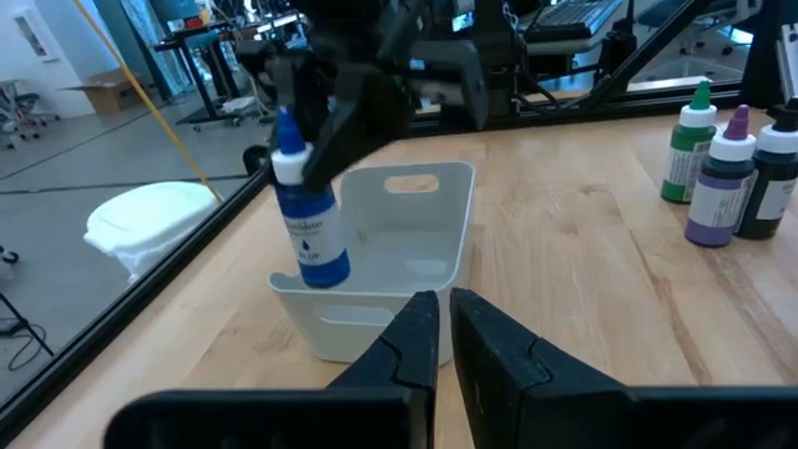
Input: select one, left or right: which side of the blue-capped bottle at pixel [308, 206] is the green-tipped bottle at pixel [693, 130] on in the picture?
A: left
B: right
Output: B
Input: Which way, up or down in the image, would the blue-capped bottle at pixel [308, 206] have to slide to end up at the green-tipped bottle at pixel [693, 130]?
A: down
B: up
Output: B
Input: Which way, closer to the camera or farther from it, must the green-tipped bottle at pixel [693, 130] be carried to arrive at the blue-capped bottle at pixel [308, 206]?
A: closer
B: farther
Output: A
